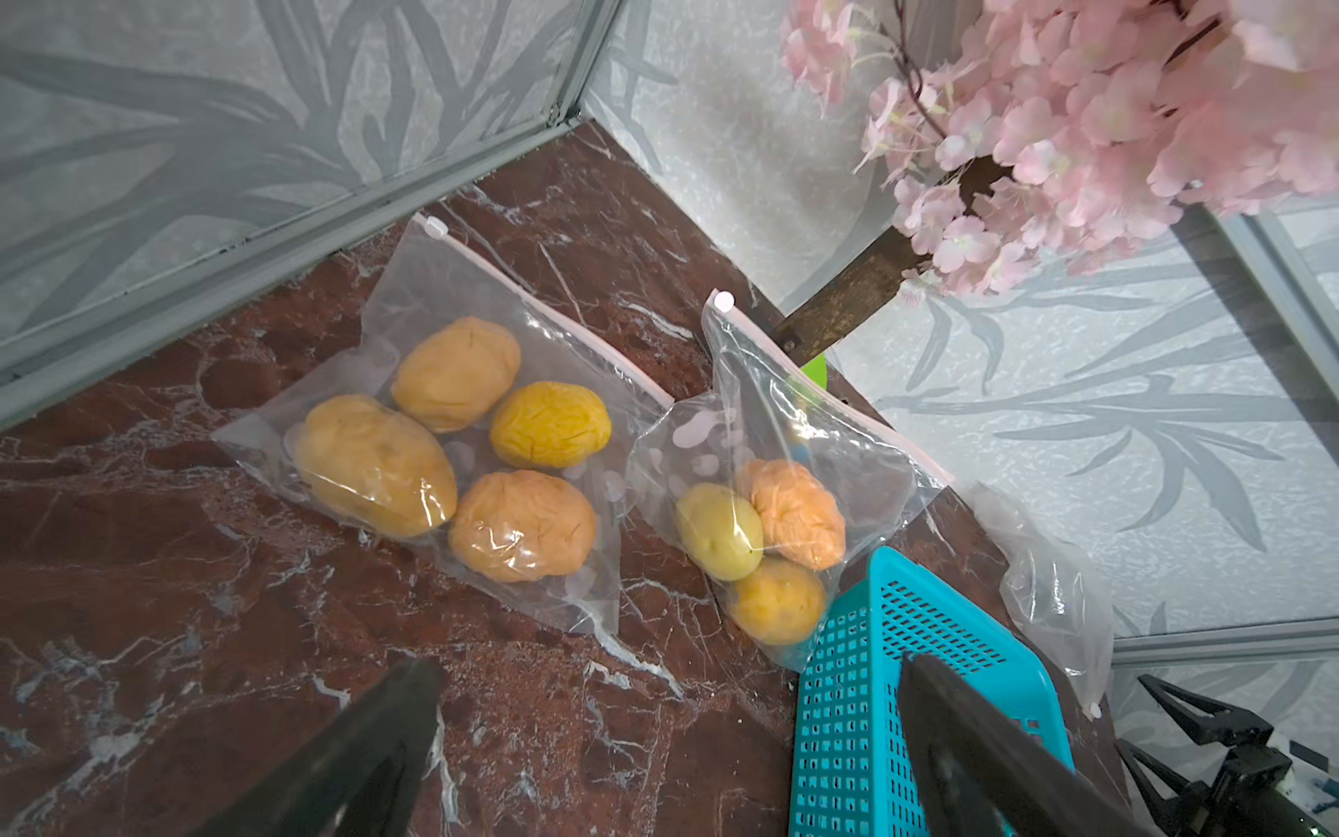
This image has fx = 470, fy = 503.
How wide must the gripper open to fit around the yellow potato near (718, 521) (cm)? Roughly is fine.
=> around 7 cm
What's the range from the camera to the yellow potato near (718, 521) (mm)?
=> around 341 mm
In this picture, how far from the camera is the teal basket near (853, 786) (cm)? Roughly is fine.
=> around 31 cm
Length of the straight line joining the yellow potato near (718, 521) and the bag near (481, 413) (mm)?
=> around 178 mm
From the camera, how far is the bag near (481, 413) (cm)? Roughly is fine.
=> around 31 cm
